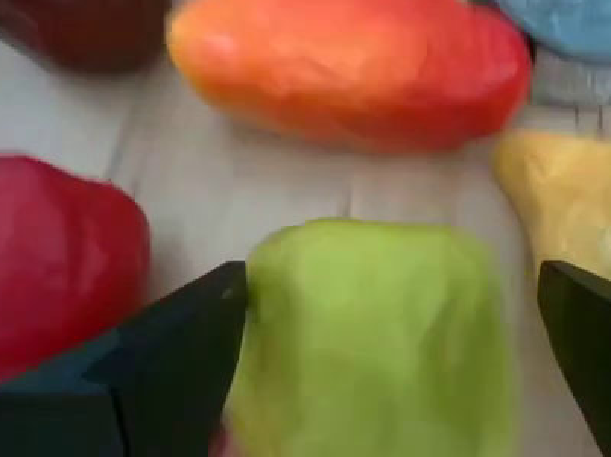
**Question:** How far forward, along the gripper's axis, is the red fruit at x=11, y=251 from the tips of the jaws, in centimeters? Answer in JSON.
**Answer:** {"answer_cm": 0.6}

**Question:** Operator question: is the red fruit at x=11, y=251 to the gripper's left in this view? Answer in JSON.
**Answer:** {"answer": true}

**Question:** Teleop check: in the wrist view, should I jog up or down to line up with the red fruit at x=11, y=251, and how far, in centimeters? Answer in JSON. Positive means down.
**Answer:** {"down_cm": -0.2}

